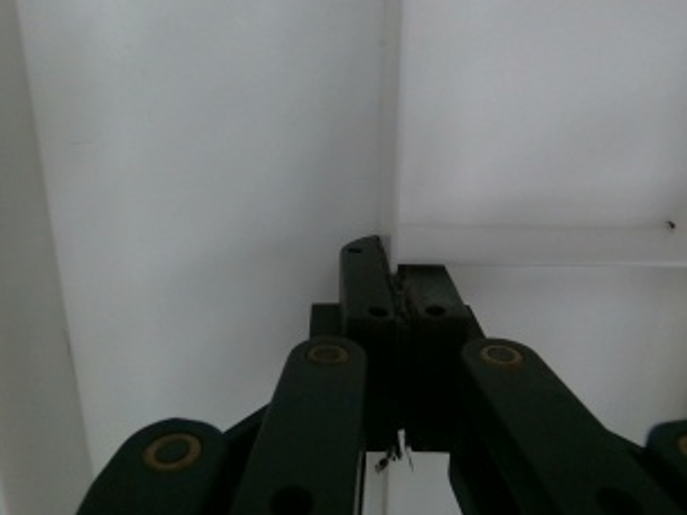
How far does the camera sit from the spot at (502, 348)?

around 74 mm

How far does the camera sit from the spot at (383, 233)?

around 112 mm

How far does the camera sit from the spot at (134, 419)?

around 136 mm

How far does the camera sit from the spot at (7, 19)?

around 102 mm

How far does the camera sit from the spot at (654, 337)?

around 110 mm

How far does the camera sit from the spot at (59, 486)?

around 128 mm

